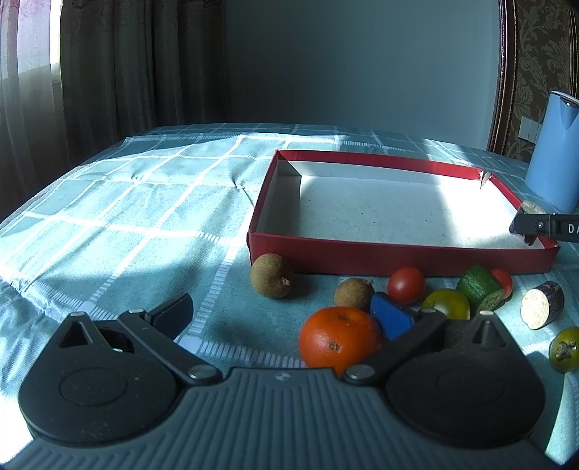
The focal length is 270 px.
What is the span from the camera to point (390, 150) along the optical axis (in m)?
0.46

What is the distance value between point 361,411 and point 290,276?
0.13 m

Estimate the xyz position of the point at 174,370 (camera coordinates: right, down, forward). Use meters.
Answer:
(-0.029, 0.038, 0.061)

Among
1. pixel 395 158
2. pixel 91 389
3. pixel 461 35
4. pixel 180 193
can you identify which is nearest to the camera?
pixel 91 389

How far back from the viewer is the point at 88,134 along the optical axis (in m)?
0.70

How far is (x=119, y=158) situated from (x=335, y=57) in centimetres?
95.6

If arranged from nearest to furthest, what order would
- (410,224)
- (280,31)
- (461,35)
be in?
(410,224), (461,35), (280,31)

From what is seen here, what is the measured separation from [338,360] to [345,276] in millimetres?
88

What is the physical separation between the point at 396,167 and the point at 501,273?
0.681 feet

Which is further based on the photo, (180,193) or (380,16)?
(380,16)

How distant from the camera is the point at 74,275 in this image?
0.18 m

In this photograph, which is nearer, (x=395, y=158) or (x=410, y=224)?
(x=410, y=224)

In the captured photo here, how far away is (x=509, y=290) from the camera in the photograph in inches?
6.10

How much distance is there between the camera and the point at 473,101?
2.615ft

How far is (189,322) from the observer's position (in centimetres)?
12.9

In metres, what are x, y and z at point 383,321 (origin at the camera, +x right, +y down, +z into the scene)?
(0.050, 0.045, 0.121)

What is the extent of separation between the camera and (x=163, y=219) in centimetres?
25.7

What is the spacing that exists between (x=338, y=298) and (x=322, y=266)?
0.04 meters

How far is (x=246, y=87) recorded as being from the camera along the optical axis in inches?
46.36

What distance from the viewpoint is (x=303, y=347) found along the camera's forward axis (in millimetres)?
128

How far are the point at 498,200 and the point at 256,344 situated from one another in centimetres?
36.5

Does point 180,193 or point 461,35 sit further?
point 461,35

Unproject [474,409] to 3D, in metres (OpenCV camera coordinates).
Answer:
(0.042, 0.039, 0.037)
